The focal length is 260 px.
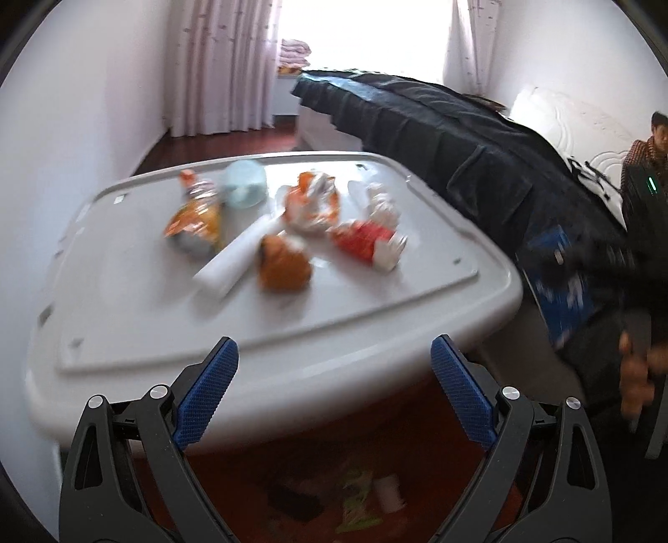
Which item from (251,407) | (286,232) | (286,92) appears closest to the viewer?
(251,407)

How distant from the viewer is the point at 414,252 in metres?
0.32

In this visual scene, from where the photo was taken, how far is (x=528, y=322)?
1.173 ft

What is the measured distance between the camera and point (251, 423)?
0.15 meters

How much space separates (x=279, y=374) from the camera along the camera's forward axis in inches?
7.13

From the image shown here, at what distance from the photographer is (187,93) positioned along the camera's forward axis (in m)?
1.31

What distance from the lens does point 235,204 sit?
306 millimetres

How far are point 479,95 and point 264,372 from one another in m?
3.23

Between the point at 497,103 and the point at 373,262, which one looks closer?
the point at 373,262

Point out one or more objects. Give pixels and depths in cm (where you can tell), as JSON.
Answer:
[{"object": "orange snack bag", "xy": [196, 222], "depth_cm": 24.0}, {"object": "white wall", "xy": [63, 146]}, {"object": "dark blanket", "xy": [439, 130], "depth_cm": 45.0}, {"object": "pale blue cup", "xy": [246, 188], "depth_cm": 30.1}, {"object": "white tube", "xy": [238, 255], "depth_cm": 24.6}, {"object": "white plastic lid", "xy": [376, 309], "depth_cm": 24.1}]

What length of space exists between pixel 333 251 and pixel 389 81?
0.68m

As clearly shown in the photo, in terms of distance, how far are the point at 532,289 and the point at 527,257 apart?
1.14 inches

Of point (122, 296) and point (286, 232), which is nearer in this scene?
point (122, 296)

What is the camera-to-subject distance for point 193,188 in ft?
0.91

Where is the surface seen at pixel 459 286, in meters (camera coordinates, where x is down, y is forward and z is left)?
(0.018, 0.284, -0.149)

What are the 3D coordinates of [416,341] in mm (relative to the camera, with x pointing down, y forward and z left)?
(61, 214, -71)

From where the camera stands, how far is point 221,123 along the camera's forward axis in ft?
5.23

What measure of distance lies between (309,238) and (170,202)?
0.750 feet
